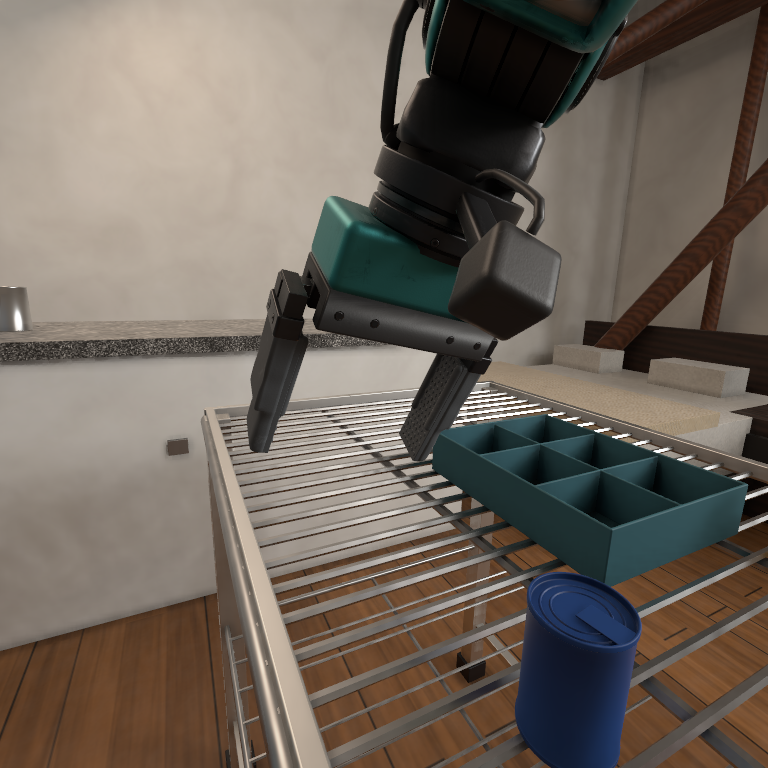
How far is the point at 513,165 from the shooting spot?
167 millimetres

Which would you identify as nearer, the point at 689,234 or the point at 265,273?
the point at 265,273

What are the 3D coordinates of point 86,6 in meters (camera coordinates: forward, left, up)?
(2.043, 1.427, 1.811)

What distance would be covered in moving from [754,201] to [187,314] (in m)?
3.37

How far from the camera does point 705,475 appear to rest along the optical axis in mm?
449

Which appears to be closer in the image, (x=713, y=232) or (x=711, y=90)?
(x=713, y=232)

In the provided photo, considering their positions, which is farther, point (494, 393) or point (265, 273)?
point (265, 273)

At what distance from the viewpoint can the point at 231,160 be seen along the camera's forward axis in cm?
244.0

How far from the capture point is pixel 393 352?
5.428ft

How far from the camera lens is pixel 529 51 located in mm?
147

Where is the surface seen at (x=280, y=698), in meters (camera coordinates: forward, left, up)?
(0.238, 0.058, -0.175)

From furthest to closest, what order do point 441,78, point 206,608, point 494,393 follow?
point 206,608 > point 494,393 > point 441,78

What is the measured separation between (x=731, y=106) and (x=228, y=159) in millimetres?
3571

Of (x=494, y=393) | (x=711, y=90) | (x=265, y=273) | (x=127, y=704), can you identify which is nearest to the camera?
(x=494, y=393)

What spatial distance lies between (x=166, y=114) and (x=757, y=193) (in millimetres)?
3332

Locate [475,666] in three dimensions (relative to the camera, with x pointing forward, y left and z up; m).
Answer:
(1.203, -0.259, -0.798)

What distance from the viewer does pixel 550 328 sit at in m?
3.79

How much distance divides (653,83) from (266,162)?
132.98 inches

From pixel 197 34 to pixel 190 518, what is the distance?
2464 mm

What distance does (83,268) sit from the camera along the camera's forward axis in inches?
88.37

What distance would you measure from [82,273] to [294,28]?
182.1 cm

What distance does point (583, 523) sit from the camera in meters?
0.36

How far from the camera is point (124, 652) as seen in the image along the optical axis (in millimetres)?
1285
